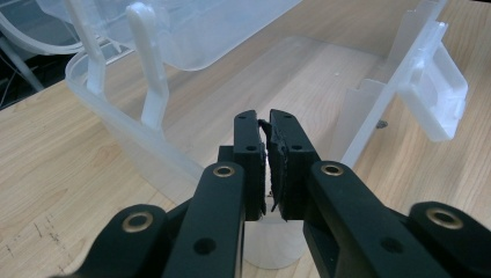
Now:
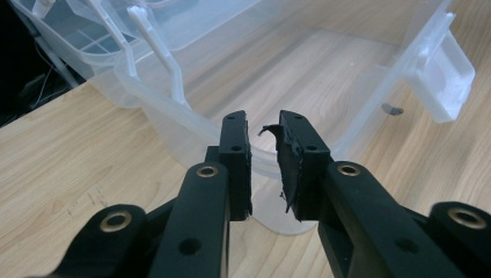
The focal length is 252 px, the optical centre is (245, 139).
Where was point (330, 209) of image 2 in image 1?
on the gripper
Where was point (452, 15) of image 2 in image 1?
[444, 25]
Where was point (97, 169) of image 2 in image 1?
[49, 193]
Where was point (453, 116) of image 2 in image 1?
[450, 134]
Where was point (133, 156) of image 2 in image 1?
[93, 177]
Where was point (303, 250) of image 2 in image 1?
out of view
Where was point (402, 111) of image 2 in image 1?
[386, 124]
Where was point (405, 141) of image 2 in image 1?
[393, 157]
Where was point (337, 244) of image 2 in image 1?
on the gripper
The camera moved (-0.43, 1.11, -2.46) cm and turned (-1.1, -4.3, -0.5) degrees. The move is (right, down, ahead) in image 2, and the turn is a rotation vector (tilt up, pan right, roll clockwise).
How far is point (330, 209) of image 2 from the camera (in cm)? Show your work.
In image 1: it moves with the camera, so can't triangulate
Depth by eye ~ 7.6 cm
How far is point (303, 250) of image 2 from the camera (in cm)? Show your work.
In image 1: out of view, so can't triangulate
Depth by eye ~ 18.6 cm
